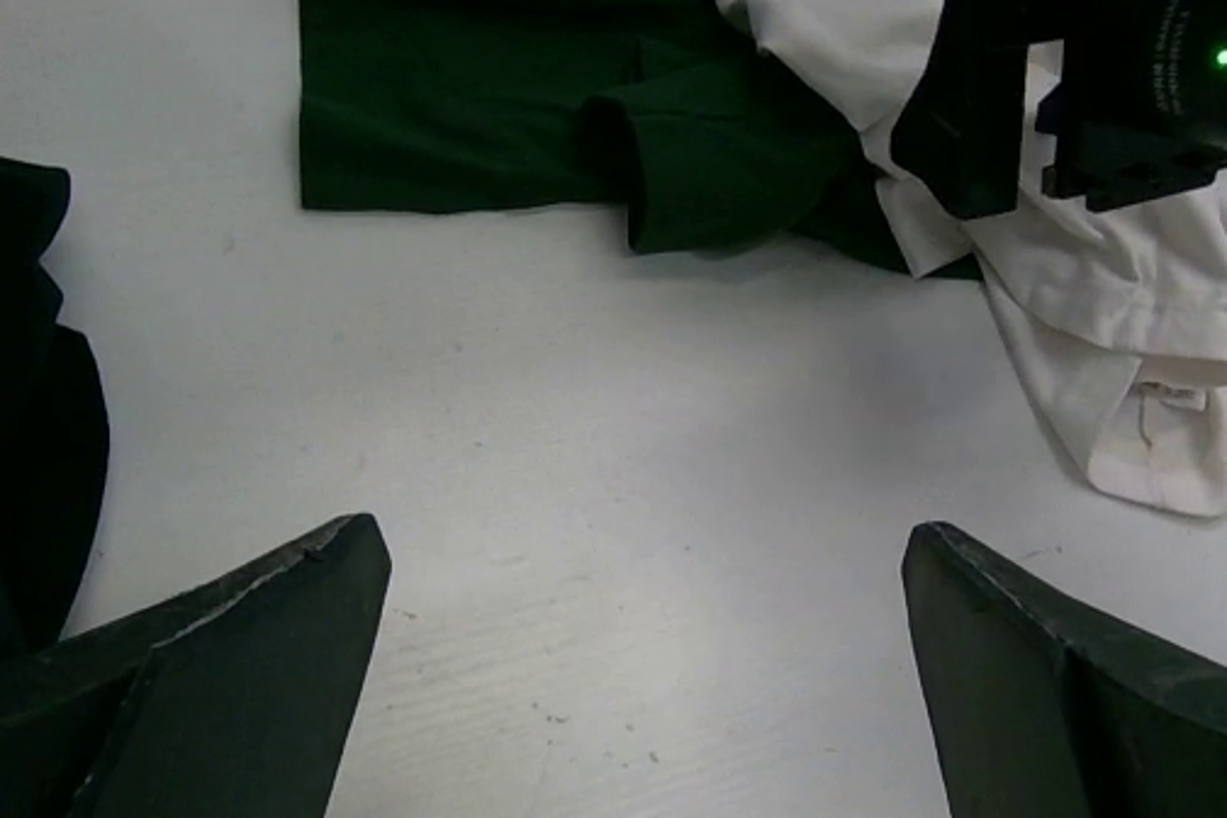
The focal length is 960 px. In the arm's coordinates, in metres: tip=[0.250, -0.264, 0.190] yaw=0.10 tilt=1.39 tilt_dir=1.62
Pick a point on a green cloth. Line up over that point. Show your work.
Green cloth: pixel (495, 57)
Spot straight below the gripper: (496, 740)
Error right in the image ≈ -0.030 m
Error up in the image ≈ 0.274 m
Image right, in the arm's axes = (cos(yaw), sin(yaw)) = (cos(0.10), sin(0.10)) = (0.995, 0.100)
Image up, in the arm's axes = (-sin(yaw), cos(yaw)) = (-0.100, 0.995)
Move = error right · image right + error up · image up = -0.030 · (0.995, 0.100) + 0.274 · (-0.100, 0.995) = (-0.057, 0.270) m
Target = tip + move = (0.250, -0.264) + (-0.057, 0.270) = (0.193, 0.006) m
Distance to move = √((-0.057)² + 0.270²) = 0.276 m
Already lined up (within 0.02 m)? 0.276 ≥ 0.02, so no
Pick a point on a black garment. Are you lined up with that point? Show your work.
Black garment: pixel (8, 398)
Spot straight below the gripper: (496, 740)
Error right in the image ≈ -0.143 m
Error up in the image ≈ 0.070 m
Image right, in the arm's axes = (cos(yaw), sin(yaw)) = (cos(0.10), sin(0.10)) = (0.995, 0.100)
Image up, in the arm's axes = (-sin(yaw), cos(yaw)) = (-0.100, 0.995)
Move = error right · image right + error up · image up = -0.143 · (0.995, 0.100) + 0.070 · (-0.100, 0.995) = (-0.149, 0.055) m
Target = tip + move = (0.250, -0.264) + (-0.149, 0.055) = (0.101, -0.209) m
Distance to move = √((-0.149)² + 0.055²) = 0.159 m
Lined up (within 0.02 m)? 0.159 ≥ 0.02, so no
